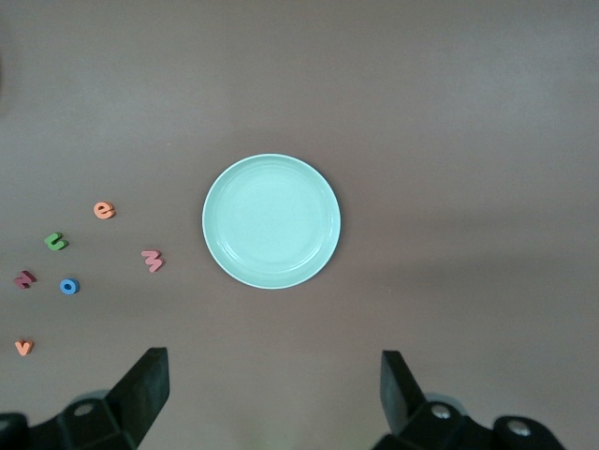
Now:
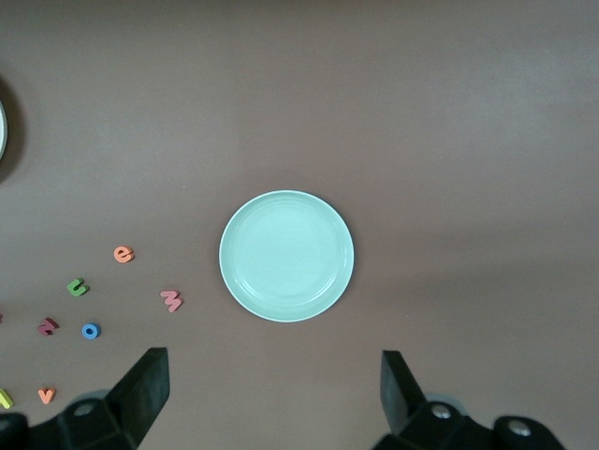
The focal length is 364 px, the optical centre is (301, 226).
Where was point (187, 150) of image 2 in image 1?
[174, 105]
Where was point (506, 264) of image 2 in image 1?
[493, 244]
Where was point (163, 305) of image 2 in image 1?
[144, 264]
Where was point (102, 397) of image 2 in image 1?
on the gripper
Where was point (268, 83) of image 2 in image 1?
[262, 38]
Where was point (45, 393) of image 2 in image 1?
[22, 345]
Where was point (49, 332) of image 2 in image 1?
[26, 285]
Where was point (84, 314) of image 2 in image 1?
[63, 269]
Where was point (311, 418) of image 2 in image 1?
[287, 384]
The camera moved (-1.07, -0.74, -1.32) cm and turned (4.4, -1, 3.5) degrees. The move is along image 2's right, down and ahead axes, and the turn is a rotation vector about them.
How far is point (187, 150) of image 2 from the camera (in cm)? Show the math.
Match in image 1: (174, 105)
Lens distortion: small
With the camera's turn undone = (174, 105) rotated by (-4.4, 1, -3.5) degrees = (178, 143)
Parallax in x = 178 - 187 = -9 px, too small to triangulate
Estimated depth ≈ 54.0 cm
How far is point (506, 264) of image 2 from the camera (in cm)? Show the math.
Match in image 1: (493, 244)
Lens distortion: small
With the camera's turn undone = (493, 244) rotated by (-4.4, 1, -3.5) degrees = (504, 260)
Parallax in y = 260 - 264 = -4 px, too small to triangulate
Estimated depth ≈ 55.4 cm
